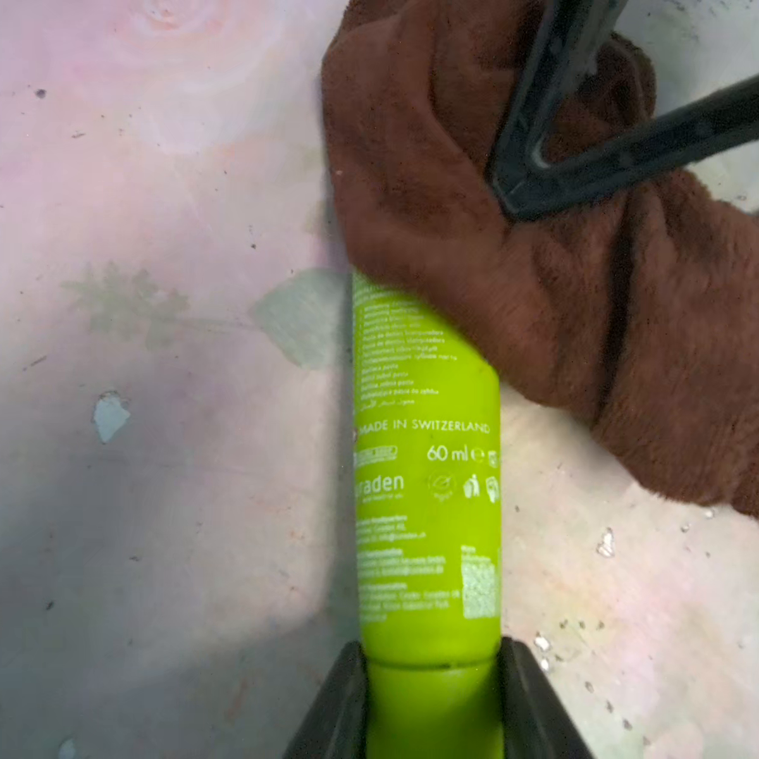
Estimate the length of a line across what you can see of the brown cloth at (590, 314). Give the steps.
True span ≈ 6.3 cm
Endpoints: (528, 397), (695, 178)
Span in pixels = √((695 − 528)² + (397 − 178)²) = 275 px
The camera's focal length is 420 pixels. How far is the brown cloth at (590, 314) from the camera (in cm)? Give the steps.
Distance = focal length × true span ÷ span in pixels = 420 × 6.3 ÷ 275 = 9.6 cm
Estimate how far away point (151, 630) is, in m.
0.103
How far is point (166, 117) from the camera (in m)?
0.135
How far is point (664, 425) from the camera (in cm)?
9.3
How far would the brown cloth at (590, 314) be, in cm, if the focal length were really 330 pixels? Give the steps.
Distance = focal length × true span ÷ span in pixels = 330 × 6.3 ÷ 275 = 7.6 cm
